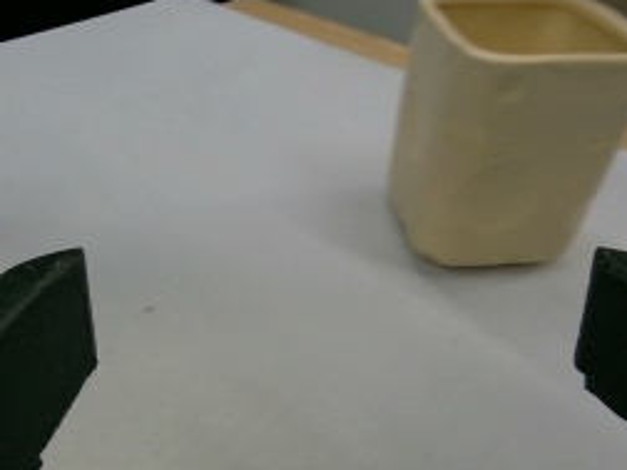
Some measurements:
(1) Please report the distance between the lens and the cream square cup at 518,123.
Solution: 20.9 cm or so.
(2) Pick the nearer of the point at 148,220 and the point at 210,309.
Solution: The nearer one is the point at 210,309.
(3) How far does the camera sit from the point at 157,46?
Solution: The camera is 46.9 cm from the point at 157,46.
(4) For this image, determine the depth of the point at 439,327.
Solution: Depth: 24.0 cm.
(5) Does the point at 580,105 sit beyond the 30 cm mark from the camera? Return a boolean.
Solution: False
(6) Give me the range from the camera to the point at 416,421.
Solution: It's roughly 20.4 cm from the lens.
